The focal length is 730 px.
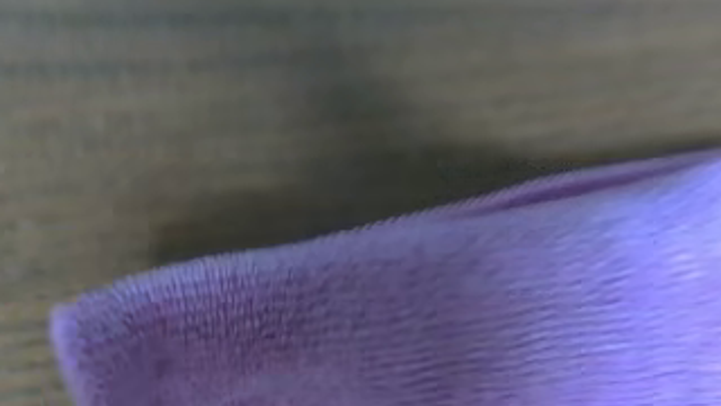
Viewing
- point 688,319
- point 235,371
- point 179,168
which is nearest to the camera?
point 235,371

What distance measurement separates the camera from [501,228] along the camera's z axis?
14.7cm

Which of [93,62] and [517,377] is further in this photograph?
[93,62]

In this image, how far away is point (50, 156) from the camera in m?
0.177

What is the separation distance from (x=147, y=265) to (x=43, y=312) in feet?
0.086

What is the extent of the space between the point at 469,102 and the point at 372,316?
0.255ft

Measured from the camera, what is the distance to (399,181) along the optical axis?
7.23 inches

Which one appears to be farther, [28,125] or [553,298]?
[28,125]

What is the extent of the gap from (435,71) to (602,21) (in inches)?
1.89

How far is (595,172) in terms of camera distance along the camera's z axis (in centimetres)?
18.8

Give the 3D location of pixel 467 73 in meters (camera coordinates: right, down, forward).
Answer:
(0.027, -0.033, 0.196)

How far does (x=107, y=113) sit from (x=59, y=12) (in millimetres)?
33

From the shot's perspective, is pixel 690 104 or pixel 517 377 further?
pixel 690 104

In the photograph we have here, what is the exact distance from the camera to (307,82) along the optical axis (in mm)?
191

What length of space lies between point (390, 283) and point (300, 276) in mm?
17

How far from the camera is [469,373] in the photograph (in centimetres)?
13.8

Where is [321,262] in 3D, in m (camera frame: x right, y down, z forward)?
(-0.007, 0.011, 0.135)

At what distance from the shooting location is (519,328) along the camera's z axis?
0.141 m

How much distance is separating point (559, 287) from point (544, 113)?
0.207 ft

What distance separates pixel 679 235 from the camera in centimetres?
15.5

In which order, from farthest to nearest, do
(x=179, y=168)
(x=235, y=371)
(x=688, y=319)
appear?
(x=179, y=168) → (x=688, y=319) → (x=235, y=371)

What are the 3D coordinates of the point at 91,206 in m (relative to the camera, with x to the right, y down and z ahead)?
(-0.065, 0.001, 0.174)

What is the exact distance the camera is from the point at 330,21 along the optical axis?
0.197 m
